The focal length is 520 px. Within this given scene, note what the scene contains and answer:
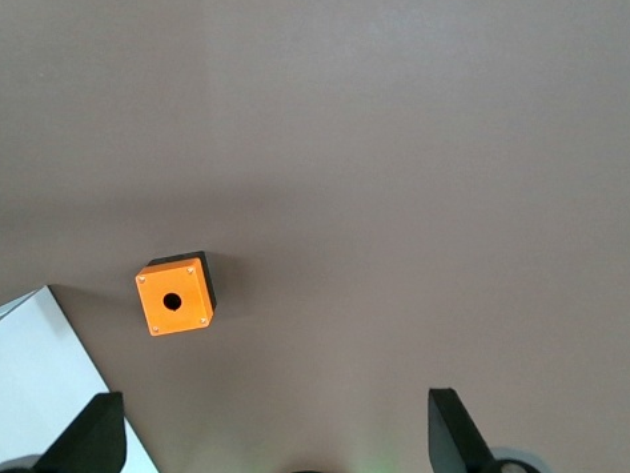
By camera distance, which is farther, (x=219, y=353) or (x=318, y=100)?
(x=219, y=353)

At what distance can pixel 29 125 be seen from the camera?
61.2 centimetres

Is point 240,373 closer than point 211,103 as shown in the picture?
No

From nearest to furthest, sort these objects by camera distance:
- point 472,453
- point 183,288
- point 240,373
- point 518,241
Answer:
point 472,453 → point 183,288 → point 518,241 → point 240,373

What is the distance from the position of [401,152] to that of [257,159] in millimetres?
176

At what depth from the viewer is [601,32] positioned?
592 millimetres

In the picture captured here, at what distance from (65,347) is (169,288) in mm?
166

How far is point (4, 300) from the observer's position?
67.1 cm

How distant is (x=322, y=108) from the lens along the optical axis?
2.006 ft

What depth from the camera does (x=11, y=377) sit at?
1.742ft

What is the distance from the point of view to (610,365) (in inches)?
27.93

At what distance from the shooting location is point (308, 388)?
0.713 m

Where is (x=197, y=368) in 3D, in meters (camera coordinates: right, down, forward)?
(-0.158, 0.177, 0.703)

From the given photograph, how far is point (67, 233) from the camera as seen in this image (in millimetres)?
649

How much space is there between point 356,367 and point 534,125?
1.262 feet

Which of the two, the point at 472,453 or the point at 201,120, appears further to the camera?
the point at 201,120

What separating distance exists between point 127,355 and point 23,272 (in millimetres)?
171

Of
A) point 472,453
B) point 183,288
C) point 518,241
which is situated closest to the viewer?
point 472,453

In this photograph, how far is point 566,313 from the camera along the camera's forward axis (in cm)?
68.8

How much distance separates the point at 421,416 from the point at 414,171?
343 millimetres

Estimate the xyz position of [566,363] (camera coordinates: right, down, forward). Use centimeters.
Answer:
(34.2, 17.1, 70.7)

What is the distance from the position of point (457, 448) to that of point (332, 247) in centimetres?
54.0

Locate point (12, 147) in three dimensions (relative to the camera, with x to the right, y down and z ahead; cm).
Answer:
(-37.0, -10.9, 61.9)
